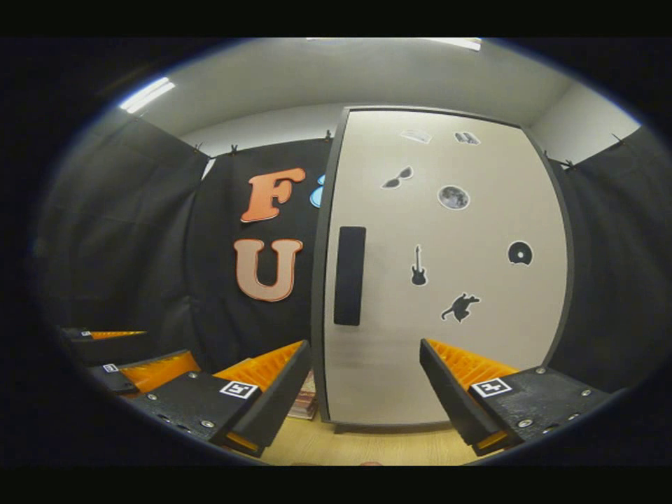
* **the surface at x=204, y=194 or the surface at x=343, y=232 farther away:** The surface at x=204, y=194
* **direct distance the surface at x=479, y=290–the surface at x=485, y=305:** 25 millimeters
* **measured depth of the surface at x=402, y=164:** 315 millimeters
